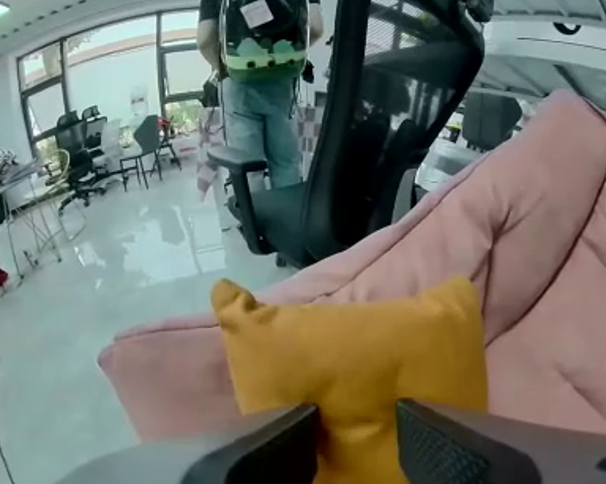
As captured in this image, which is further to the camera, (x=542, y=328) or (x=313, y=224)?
(x=313, y=224)

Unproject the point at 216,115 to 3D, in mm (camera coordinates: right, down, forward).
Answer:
(-459, -659, 1198)

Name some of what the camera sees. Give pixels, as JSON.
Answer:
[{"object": "backpack", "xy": [258, 33]}]

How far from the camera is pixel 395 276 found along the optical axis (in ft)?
0.692

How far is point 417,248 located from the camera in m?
0.223

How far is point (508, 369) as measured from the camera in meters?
0.194

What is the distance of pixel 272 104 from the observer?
101.8 cm

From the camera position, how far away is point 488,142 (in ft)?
3.530

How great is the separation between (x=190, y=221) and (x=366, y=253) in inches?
75.84

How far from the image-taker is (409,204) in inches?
22.01

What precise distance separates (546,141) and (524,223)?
0.404 ft

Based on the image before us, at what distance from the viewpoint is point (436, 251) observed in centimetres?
21.7

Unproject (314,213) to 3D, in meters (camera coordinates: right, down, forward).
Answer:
(0.025, -0.062, 0.520)

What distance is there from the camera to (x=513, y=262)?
214mm

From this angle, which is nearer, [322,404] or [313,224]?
[322,404]

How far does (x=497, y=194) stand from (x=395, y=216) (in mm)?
330

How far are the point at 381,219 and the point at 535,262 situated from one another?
35.2 centimetres

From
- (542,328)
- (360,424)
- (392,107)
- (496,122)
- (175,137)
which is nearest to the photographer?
(360,424)
